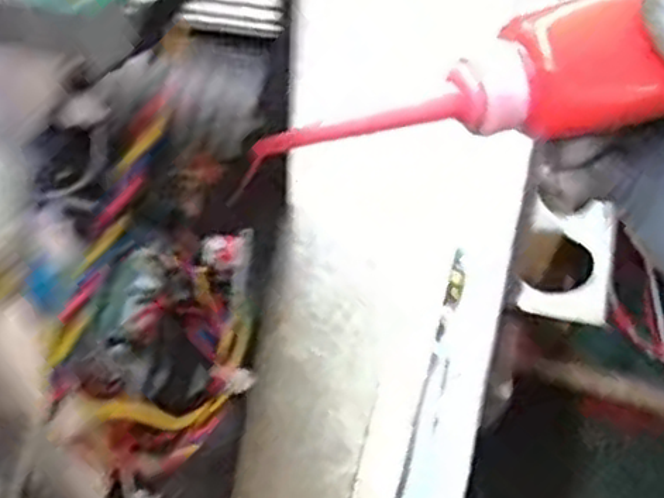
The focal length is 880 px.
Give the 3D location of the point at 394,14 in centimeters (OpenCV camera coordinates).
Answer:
(3.7, -13.9, 51.9)

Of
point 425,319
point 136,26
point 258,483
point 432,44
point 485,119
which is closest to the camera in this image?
point 136,26

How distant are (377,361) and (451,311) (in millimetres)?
44

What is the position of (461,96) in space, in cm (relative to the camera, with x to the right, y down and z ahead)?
(4.1, -4.8, 27.9)

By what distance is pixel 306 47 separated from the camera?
1.717 ft

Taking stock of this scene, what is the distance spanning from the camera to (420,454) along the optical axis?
342 millimetres

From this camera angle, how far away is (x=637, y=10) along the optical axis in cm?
27.5

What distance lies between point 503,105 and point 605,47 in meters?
0.038

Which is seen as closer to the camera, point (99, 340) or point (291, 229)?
point (99, 340)

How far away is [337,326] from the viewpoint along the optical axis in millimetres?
363

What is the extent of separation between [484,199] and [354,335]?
0.308ft

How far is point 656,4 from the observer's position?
10.71 inches

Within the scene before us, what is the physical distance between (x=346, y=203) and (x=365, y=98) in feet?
0.483

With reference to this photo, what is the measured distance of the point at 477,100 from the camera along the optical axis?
278 millimetres

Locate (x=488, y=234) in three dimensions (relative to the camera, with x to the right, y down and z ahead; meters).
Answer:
(0.070, -0.007, 0.399)

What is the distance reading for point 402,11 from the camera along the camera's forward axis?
1.699ft

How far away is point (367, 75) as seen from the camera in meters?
0.526

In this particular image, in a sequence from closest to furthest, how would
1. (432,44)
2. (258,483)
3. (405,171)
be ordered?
(258,483), (405,171), (432,44)

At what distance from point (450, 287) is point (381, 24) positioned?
0.667 feet

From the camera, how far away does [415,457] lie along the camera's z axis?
0.341 metres

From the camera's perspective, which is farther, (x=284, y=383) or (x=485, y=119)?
(x=284, y=383)

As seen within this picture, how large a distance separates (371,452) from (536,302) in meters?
0.138
